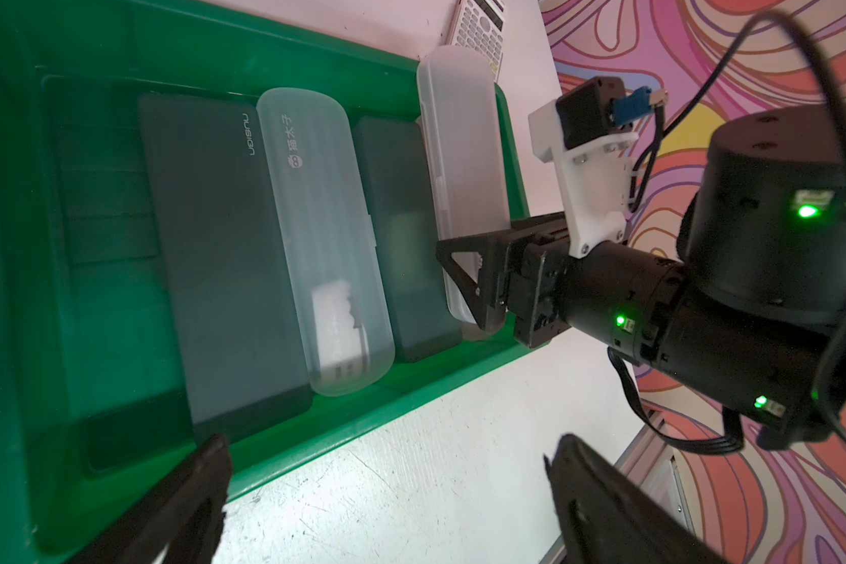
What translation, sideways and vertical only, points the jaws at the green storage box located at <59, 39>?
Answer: 17.7 cm to the left; 10.5 cm up.
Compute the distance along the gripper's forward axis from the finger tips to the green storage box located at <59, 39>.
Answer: About 15.0 cm.
